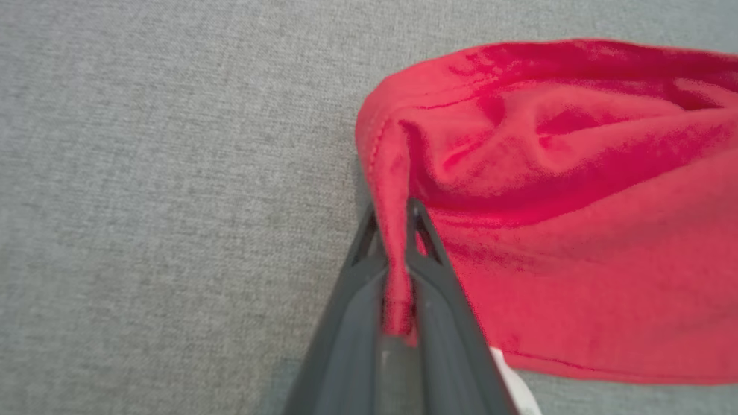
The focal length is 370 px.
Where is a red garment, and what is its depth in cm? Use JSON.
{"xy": [662, 235], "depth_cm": 12.2}
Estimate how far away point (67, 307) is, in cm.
9.3
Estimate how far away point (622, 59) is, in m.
0.149
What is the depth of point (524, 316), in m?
0.109
